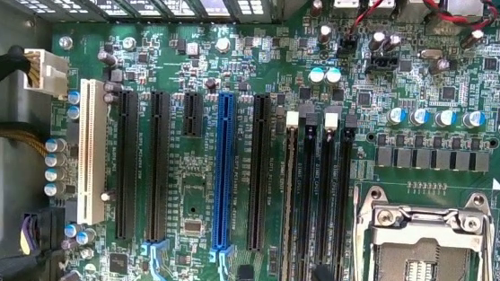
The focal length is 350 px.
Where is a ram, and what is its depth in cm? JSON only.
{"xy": [289, 225], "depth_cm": 20.7}
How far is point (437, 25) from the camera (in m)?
0.185
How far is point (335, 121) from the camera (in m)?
0.185
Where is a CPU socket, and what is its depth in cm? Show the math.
Position in the image: (422, 269)
Opposite edges: (354, 254), (492, 262)
Apparent size = sqrt((492 - 354)^2 + (262 - 254)^2) = 138 px
True size: about 7.5 cm
Distance from the camera = focal length * true size / apparent size = 350 * 7.5 / 138 = 19.0 cm
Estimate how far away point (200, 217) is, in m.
0.215
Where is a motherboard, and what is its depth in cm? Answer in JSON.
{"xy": [193, 198], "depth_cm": 21.5}
